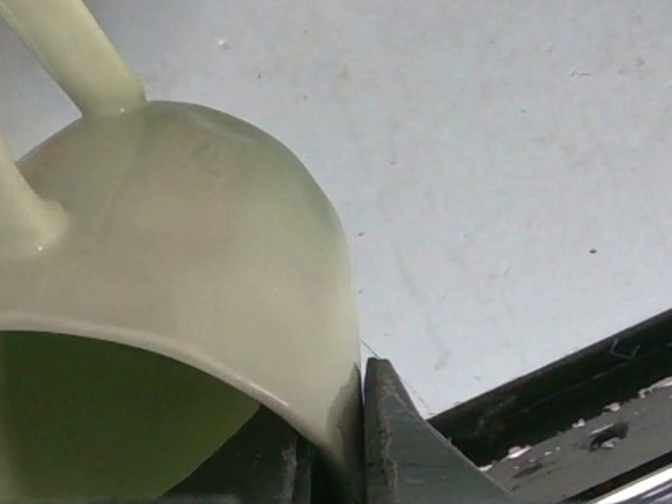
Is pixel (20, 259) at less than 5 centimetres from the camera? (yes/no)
no
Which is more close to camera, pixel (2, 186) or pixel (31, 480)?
pixel (2, 186)
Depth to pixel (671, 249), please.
about 29.0 centimetres
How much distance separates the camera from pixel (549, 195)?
about 27.4 centimetres
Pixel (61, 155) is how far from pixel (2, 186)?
about 3.3 centimetres
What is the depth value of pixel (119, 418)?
about 15.4 centimetres
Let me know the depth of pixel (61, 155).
about 11.8 centimetres
